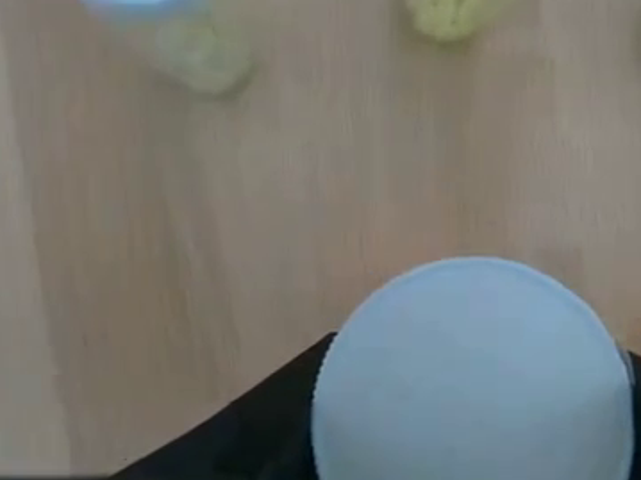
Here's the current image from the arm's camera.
Determine whether point (68,306) is located at a distance greater than 10 inches from the camera. Return a boolean. False
Give me the range from the camera to point (191,16). Answer in inches. A rough figure will do. Roughly 4 inches.
Could you check which is nearer to the camera, point (77,272) or point (422,411)? Point (422,411).
Please report the distance between the lens and point (90,177). Answer in inches. A rough figure will do. Roughly 8 inches.
Estimate depth: point (352,436). Answer in inches. A rough figure will do. Roughly 3 inches.
What's the camera depth reading for point (418,334), in inches? A rough figure will do. Roughly 3 inches.
What is the distance between point (77,272) and point (191,16), measured point to point, in inches? A rough figure will do. Roughly 5 inches.
What is the direct line distance between point (90,177) and point (418,334), in inches? A rough figure will do. Roughly 6 inches.
